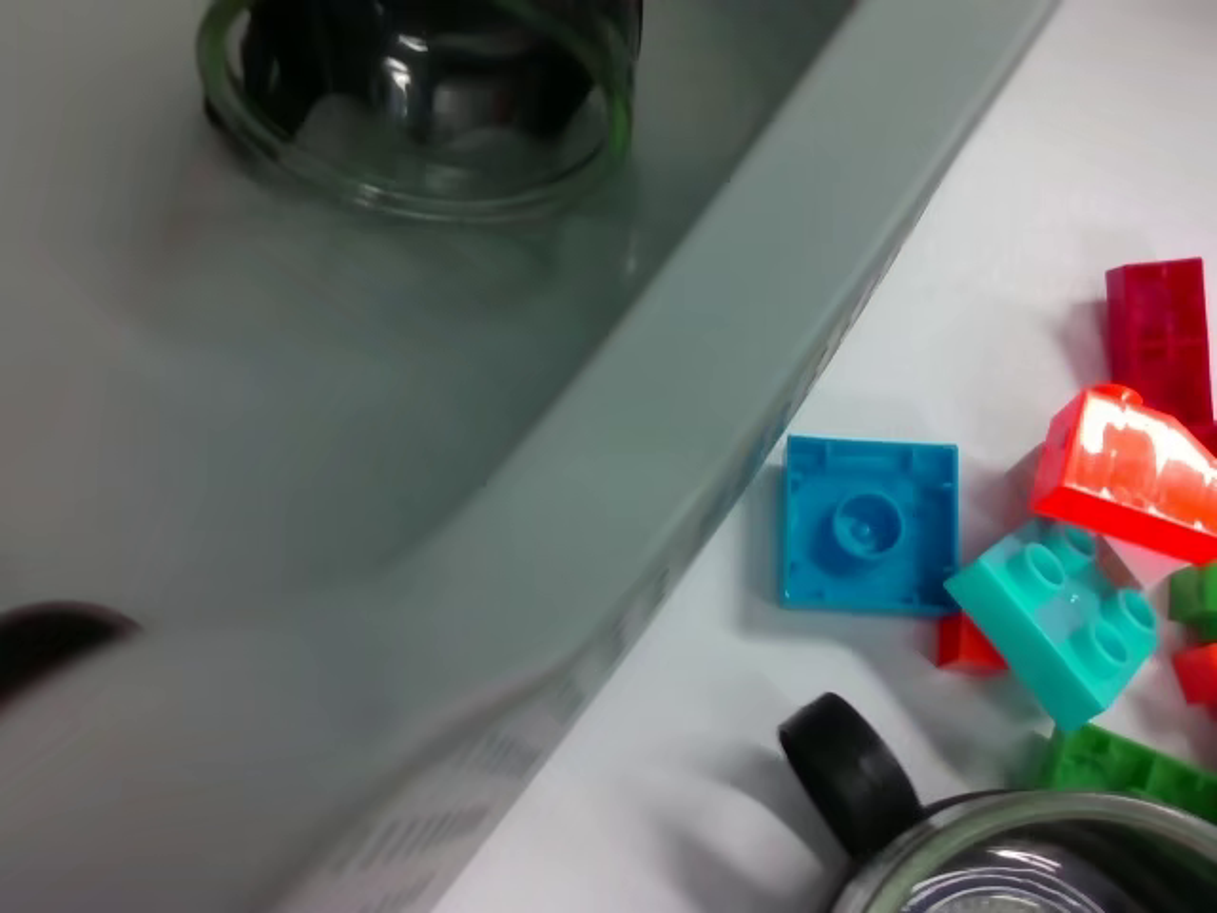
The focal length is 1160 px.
* **the black cup handle at (850, 775) grip opening:** 1.4 centimeters
* **the blue block at (871, 505)_width:** 3.1 centimeters
* **depth order the blue block at (871, 505) vs the black cup handle at (850, 775) - farther:** the blue block
* **true distance the black cup handle at (850, 775) to the blue block at (871, 505):** 5.6 centimeters
